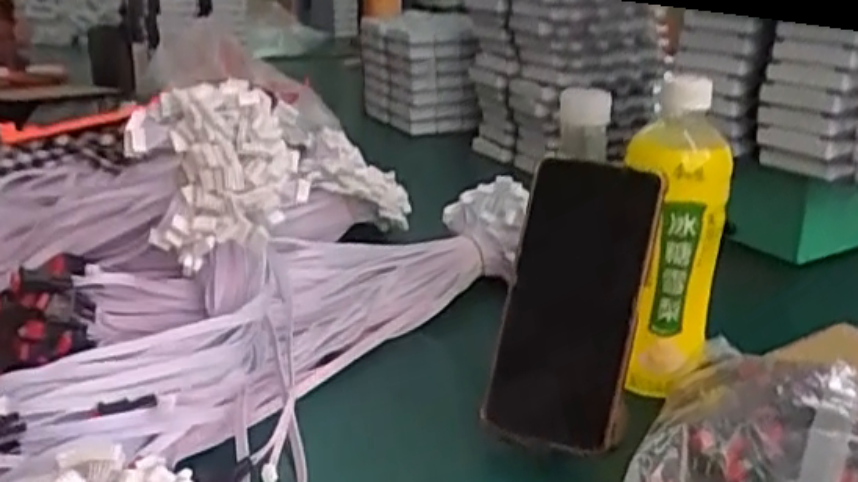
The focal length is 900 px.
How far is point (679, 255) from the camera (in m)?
0.526
